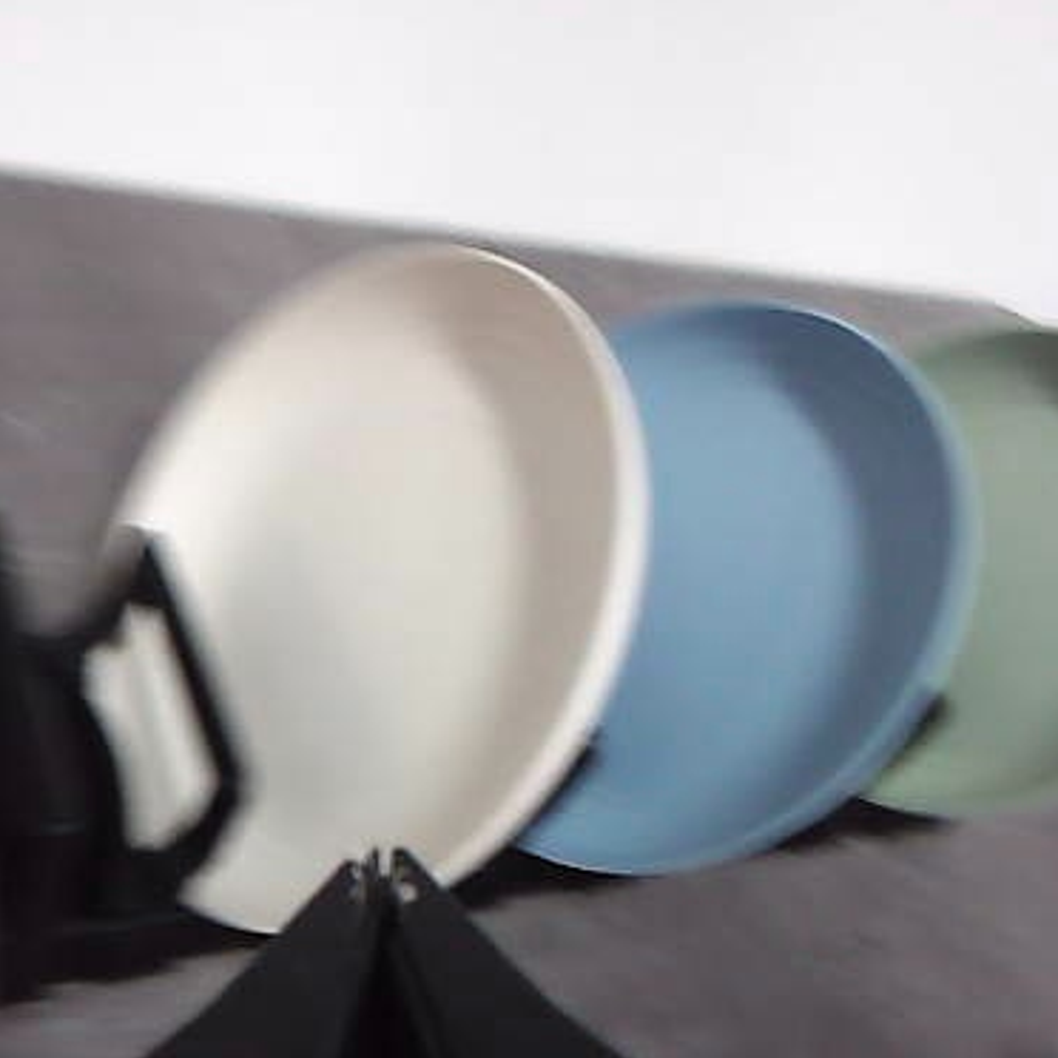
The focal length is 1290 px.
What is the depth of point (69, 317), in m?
0.62
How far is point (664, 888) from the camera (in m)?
0.47
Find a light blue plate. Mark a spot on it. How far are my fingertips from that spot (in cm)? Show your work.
Where the fingertips would meet: at (379, 893), depth ≈ 13.3 cm
Light blue plate: at (817, 524), depth ≈ 41.9 cm
Ahead = object depth - fingertip depth = 41.9 - 13.3 = 28.6 cm
Right of the fingertips ≈ 14.2 cm
Down from the fingertips ≈ -6.2 cm
Total distance = sqrt(ahead^2 + right^2 + down^2) = sqrt(28.6^2 + 14.2^2 + (-6.2)^2) = 32.5 cm
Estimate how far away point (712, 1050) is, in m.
0.42
